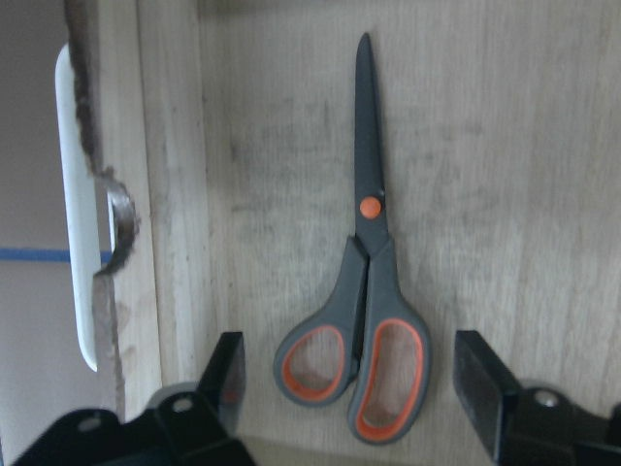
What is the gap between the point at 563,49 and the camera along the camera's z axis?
0.650 feet

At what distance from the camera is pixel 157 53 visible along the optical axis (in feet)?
0.66

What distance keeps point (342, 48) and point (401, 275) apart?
114 millimetres

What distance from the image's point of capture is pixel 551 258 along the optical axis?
0.677 ft

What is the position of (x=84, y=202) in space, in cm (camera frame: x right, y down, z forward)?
(-11.1, -1.4, 21.6)

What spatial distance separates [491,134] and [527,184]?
28 mm

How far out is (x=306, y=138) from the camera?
0.22 m

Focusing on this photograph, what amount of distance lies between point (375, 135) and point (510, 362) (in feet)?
0.42

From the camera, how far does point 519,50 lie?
0.660 ft

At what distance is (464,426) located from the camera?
0.23 metres

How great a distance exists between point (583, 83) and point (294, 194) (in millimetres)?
141

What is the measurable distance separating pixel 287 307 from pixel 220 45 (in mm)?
138

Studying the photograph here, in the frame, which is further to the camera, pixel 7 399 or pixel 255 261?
pixel 7 399

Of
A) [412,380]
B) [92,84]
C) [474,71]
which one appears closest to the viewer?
[92,84]

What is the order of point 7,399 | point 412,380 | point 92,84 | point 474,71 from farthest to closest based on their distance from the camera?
point 7,399 > point 412,380 > point 474,71 > point 92,84

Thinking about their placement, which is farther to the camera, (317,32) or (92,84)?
(317,32)

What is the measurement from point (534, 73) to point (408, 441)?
189 millimetres

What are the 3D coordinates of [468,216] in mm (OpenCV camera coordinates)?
(72, -7, 211)

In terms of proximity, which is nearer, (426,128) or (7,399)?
(426,128)

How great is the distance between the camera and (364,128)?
8.44 inches

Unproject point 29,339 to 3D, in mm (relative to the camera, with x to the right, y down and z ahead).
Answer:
(-227, 85, 356)

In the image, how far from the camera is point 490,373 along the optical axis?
0.382 feet

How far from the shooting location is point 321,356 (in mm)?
234
